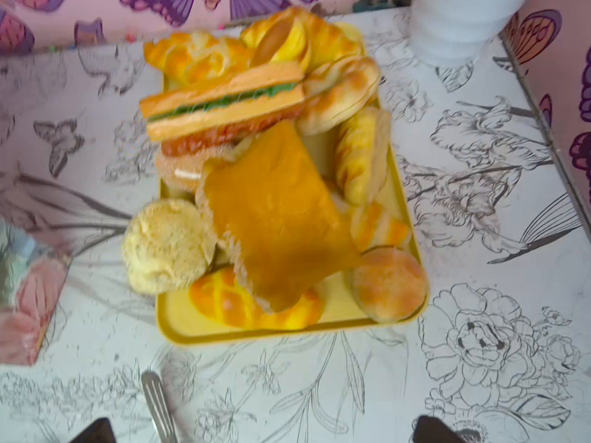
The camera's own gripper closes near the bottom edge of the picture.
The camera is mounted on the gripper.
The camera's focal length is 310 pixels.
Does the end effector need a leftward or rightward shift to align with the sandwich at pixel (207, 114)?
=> Left.
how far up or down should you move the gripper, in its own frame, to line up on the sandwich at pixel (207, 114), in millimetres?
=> Up: 74 millimetres.
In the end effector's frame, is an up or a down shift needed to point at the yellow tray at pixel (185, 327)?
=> Down.
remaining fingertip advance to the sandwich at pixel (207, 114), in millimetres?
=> Roughly 181 millimetres.
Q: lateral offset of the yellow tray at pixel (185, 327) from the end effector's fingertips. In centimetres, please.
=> Left: 8.2 centimetres.
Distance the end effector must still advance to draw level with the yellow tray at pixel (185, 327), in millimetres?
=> Roughly 188 millimetres.
